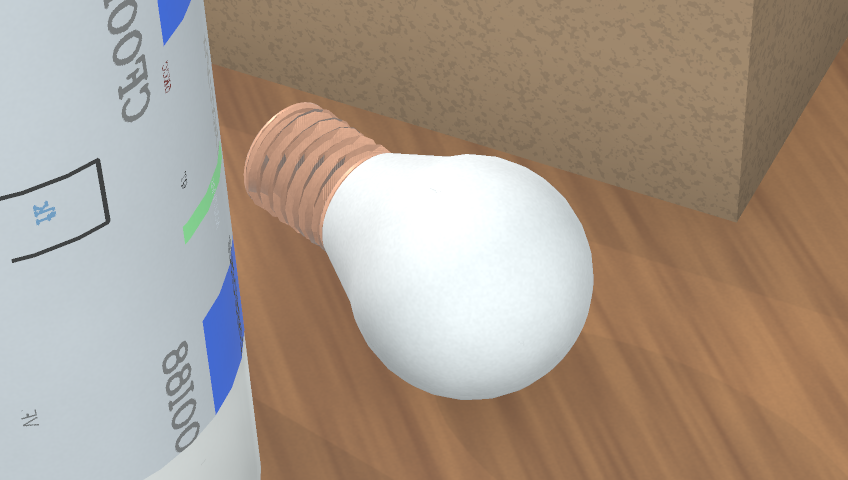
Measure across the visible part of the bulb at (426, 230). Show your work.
True size ~ 4.2 cm
Edge pixels: (347, 295), (512, 162)
Apparent size = sqrt((512 - 347)**2 + (295 - 162)**2) = 212 px
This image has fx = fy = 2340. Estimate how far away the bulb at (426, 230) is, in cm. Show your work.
Distance from the camera = focal length * true size / apparent size = 2340 * 4.2 / 212 = 46.4 cm
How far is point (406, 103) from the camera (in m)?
0.548
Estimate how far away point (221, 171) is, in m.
0.414
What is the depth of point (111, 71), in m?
0.362
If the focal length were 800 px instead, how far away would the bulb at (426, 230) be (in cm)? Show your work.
Distance from the camera = focal length * true size / apparent size = 800 * 4.2 / 212 = 15.8 cm
